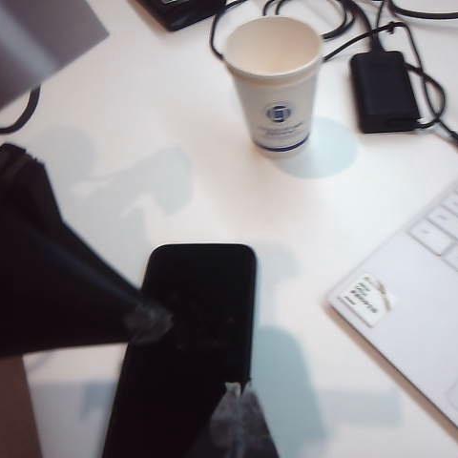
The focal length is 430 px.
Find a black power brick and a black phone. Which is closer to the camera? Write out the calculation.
Black power brick: pixel (388, 109), depth ≈ 37.6 cm
Black phone: pixel (170, 390), depth ≈ 26.4 cm
Comparison: 26.4 < 37.6
Closer: black phone
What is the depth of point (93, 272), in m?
0.161
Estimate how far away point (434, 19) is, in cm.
47.1
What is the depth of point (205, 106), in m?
0.424
